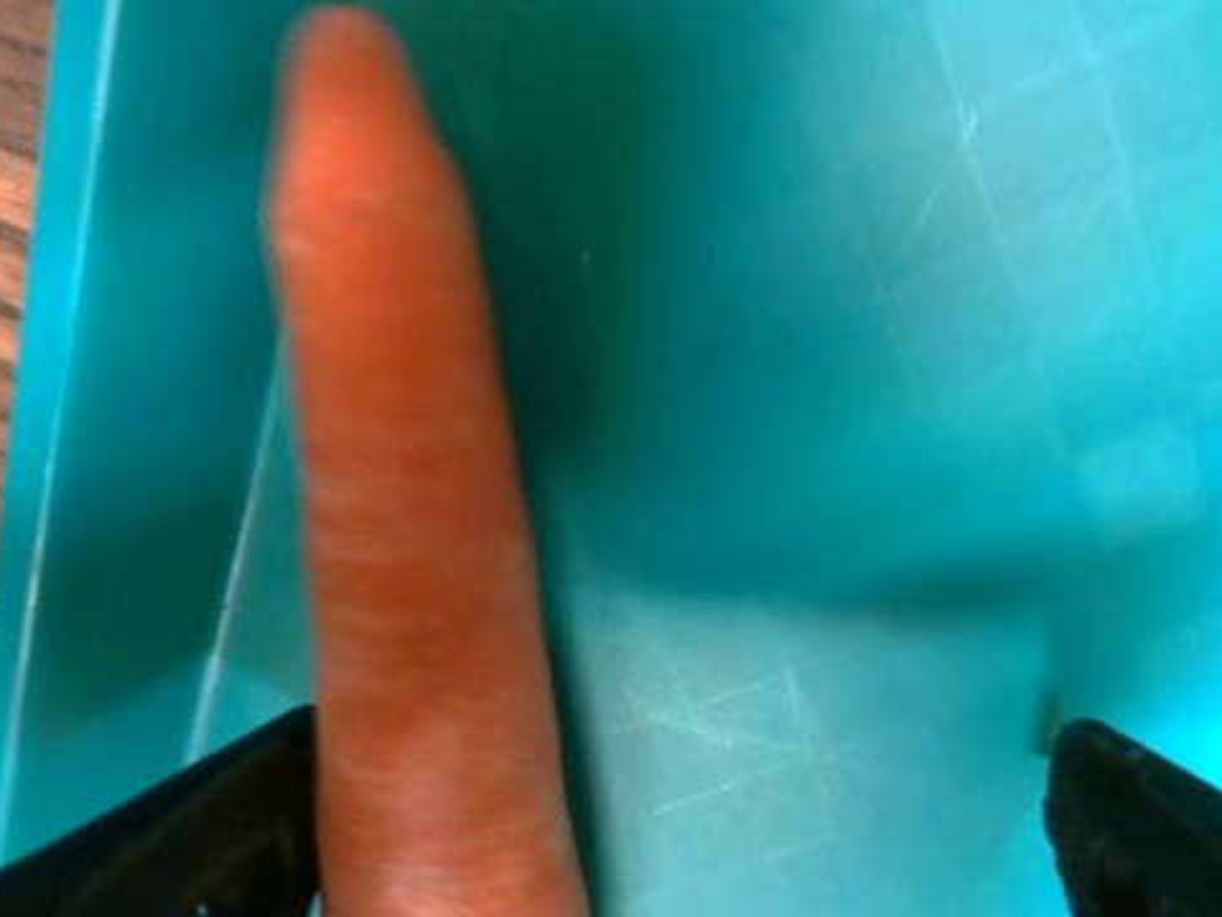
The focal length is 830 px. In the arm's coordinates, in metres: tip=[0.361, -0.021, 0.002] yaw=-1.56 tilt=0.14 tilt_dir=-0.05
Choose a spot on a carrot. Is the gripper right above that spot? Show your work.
Carrot: pixel (446, 839)
Spot straight below the gripper: (692, 719)
Gap right in the picture ≈ -0.023 m
Gap up in the picture ≈ 0.004 m
Picture right, in the arm's axes = (cos(yaw), sin(yaw)) = (cos(-1.56), sin(-1.56)) = (0.011, -1.000)
Picture up, in the arm's axes = (-sin(yaw), cos(yaw)) = (1.000, 0.011)
Move = gap right × picture right + gap up × picture up = -0.023 × (0.011, -1.000) + 0.004 × (1.000, 0.011) = (0.004, 0.023) m
Target = tip + move = (0.361, -0.021) + (0.004, 0.023) = (0.365, 0.002) m
Distance to move = √(0.004² + 0.023²) = 0.023 m
Lined up (within 0.02 m)? 0.023 ≥ 0.02, so no
